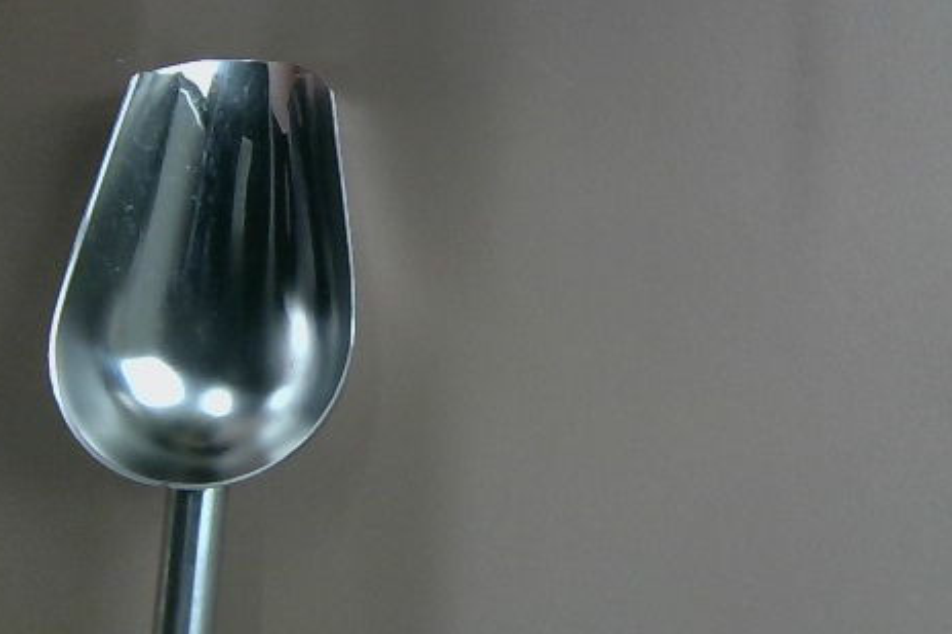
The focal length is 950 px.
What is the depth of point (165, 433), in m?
0.31
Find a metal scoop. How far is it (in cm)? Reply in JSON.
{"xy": [200, 341], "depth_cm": 31.7}
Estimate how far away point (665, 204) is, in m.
0.35
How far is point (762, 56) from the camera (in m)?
0.35
